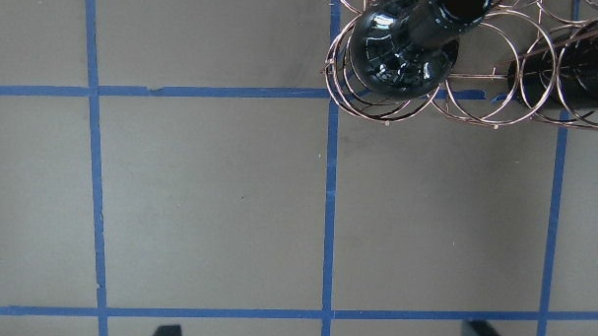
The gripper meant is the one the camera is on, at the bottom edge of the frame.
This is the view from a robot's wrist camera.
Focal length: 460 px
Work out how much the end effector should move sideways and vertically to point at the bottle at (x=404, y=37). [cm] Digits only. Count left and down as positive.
-5.8, -12.2

